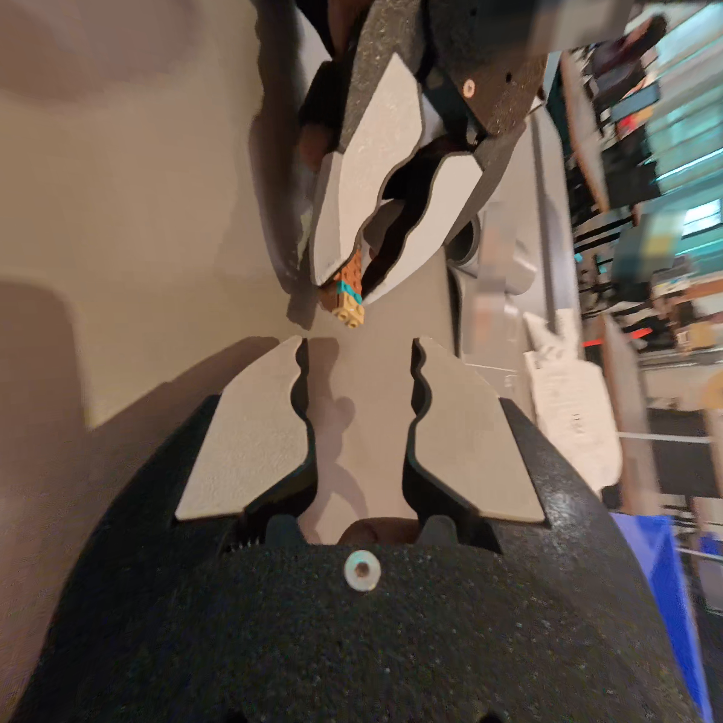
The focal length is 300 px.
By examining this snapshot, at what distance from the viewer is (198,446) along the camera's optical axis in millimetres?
75

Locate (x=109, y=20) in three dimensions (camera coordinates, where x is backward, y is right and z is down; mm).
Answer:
(-133, -111, -150)

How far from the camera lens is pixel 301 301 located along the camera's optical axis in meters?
0.176

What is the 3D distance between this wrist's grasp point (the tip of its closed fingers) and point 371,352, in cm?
6.4

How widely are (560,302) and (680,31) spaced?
22.559ft

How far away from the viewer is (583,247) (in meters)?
4.179

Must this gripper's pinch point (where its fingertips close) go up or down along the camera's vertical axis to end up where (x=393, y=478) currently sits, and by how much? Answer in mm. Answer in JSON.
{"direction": "down", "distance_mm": 87}

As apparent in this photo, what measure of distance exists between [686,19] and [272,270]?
732.3 cm

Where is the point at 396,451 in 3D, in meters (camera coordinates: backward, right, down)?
(-0.209, 0.024, 0.062)

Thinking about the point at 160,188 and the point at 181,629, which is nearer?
the point at 181,629

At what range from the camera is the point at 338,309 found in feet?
0.459

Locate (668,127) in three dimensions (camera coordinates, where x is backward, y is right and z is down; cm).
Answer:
(-443.8, 449.2, -342.9)

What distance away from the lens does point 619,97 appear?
249.9 centimetres

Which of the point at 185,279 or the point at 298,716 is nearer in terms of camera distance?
the point at 298,716

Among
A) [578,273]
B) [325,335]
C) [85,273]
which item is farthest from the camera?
[578,273]

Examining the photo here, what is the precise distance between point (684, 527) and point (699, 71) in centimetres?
588.2

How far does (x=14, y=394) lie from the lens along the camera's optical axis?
97 millimetres

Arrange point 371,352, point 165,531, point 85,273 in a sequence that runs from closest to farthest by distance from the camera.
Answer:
point 165,531
point 85,273
point 371,352

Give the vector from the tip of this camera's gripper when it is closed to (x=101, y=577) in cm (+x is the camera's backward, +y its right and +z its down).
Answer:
(9.3, -4.4, 4.6)

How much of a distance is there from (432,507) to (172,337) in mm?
122

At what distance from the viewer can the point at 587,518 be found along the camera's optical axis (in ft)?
0.203

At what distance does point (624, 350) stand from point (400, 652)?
2.208 meters

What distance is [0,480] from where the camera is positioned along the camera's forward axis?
93 mm

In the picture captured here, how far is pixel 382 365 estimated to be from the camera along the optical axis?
0.698 ft

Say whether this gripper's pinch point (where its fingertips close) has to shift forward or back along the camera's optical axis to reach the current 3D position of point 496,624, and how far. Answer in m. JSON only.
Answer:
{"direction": "back", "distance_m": 0.100}

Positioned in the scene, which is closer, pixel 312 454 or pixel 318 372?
pixel 312 454
